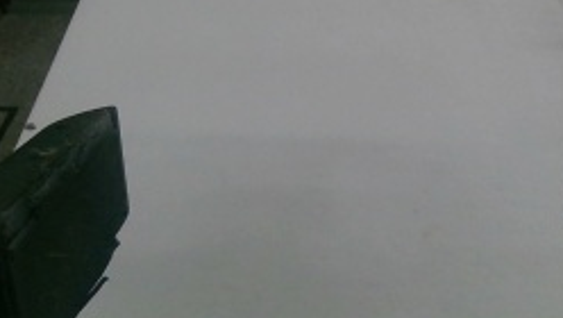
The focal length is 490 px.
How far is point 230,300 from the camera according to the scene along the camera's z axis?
15.8 centimetres

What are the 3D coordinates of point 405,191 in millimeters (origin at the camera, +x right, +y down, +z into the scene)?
(46, 12, 185)

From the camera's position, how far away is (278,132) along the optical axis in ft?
0.657

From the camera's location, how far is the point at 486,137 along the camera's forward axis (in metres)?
0.202

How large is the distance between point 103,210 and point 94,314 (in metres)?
0.084

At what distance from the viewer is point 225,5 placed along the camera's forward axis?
0.252 metres

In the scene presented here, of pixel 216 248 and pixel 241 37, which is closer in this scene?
pixel 216 248

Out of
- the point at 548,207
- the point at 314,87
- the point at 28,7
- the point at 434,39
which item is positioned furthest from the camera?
the point at 28,7

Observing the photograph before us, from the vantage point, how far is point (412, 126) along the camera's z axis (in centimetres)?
20.5

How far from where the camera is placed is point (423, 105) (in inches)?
8.36

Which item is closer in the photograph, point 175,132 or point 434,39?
point 175,132

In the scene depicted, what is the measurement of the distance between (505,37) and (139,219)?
0.196 m

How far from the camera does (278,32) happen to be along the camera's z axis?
0.239 metres

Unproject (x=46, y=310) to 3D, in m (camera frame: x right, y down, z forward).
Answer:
(-0.032, 0.020, 0.070)

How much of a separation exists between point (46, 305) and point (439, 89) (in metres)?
0.188

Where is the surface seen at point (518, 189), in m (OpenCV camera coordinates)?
(0.091, 0.012, 0.187)

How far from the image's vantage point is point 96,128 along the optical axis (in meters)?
0.084

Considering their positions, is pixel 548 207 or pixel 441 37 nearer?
pixel 548 207

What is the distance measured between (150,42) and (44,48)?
3.495ft

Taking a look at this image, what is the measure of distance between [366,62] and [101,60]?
0.122m

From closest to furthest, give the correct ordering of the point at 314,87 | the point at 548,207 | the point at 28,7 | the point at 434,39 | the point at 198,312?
the point at 198,312 < the point at 548,207 < the point at 314,87 < the point at 434,39 < the point at 28,7

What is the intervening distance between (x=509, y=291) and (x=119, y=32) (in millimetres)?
199

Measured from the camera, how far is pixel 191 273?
0.163 m
